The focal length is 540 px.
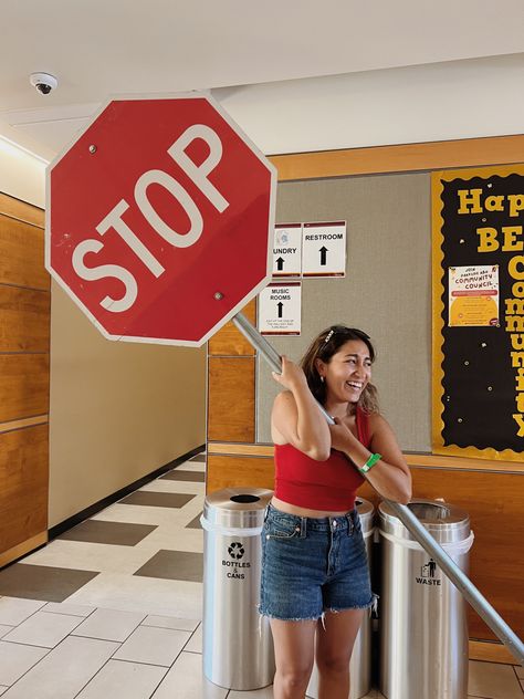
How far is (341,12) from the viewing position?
208 cm

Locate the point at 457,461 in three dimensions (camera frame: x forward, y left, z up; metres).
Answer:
(2.76, -0.99, -0.57)

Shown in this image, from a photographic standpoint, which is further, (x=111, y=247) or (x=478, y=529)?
(x=478, y=529)

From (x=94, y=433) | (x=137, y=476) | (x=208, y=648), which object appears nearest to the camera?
(x=208, y=648)

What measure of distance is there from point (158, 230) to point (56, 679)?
2.47m

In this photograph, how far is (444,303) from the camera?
2.79 metres

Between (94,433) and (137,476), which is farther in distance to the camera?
(137,476)

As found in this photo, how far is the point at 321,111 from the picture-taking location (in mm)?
2943

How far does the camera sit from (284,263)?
298 cm

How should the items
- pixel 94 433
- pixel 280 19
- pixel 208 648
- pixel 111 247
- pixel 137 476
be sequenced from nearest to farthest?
pixel 111 247, pixel 280 19, pixel 208 648, pixel 94 433, pixel 137 476

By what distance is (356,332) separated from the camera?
1645 millimetres

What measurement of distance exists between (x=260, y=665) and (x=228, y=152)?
2377 mm

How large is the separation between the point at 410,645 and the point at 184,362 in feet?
17.3

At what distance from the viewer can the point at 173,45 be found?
93.1 inches

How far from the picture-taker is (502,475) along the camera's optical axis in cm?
271

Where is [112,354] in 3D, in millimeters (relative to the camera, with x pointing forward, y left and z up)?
(5281, 1459, -48)

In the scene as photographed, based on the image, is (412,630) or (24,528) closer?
(412,630)

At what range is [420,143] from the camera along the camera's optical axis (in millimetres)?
2846

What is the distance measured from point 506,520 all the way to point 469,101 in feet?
6.93

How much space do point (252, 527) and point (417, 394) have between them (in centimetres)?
109

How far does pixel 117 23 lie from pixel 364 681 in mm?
3027

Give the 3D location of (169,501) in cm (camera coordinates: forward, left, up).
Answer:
(537, 91, -150)

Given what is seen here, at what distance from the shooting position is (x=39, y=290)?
13.4 feet
